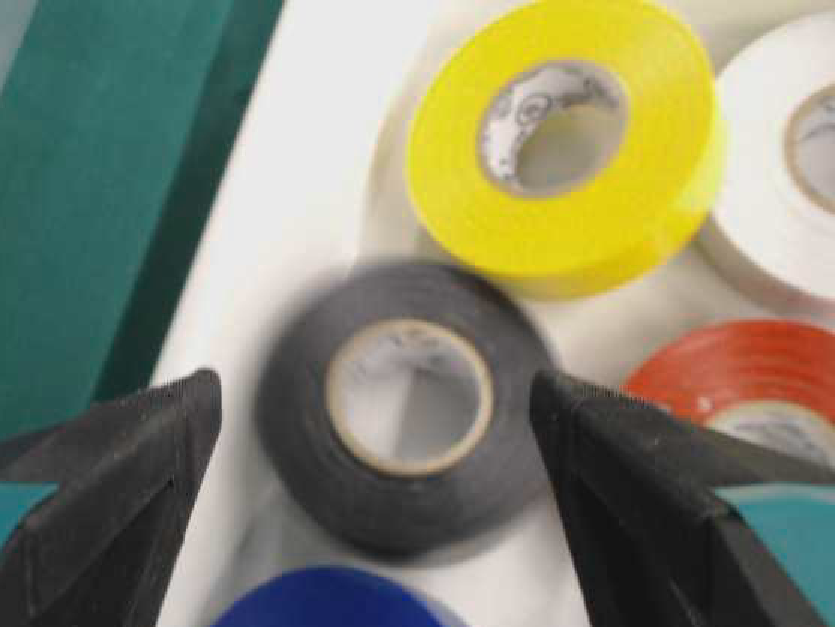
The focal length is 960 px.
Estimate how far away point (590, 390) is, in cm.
14.6
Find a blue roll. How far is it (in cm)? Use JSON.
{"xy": [338, 624], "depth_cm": 19.8}
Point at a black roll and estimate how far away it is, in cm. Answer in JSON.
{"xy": [310, 451], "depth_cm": 22.8}
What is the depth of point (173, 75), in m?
0.274
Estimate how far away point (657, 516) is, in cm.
10.8
